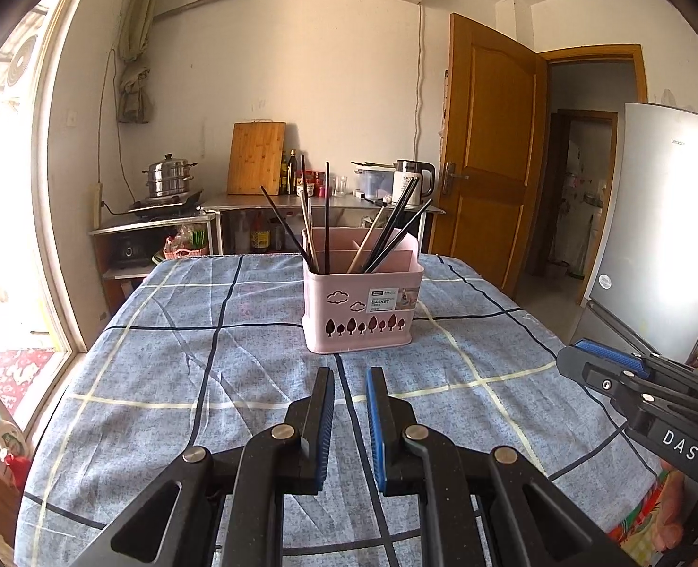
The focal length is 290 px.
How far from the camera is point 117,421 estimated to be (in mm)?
210

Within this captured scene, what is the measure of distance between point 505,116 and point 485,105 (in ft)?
0.54

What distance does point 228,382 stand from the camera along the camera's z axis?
296mm

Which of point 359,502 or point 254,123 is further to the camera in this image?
point 254,123

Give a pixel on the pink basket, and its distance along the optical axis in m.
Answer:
[361,301], 0.353 m

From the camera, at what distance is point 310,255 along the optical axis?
35.0 centimetres

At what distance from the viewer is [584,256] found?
303.4cm

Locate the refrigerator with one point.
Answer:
(664, 235)

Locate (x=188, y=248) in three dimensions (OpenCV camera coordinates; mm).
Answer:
(-766, -178, 1238)

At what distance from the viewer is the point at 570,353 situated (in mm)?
127

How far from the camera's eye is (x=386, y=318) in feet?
1.23

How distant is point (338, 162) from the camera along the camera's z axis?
1.65 meters

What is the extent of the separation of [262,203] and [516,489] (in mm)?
1387

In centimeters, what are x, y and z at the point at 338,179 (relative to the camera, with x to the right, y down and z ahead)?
(-6.3, -62.6, 166.8)

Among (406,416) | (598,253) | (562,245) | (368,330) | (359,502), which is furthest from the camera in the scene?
(562,245)

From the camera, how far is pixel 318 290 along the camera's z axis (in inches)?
13.18

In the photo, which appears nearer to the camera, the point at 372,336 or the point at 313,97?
the point at 372,336

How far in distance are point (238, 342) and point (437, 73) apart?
6.530 feet

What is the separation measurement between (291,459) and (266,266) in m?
0.57
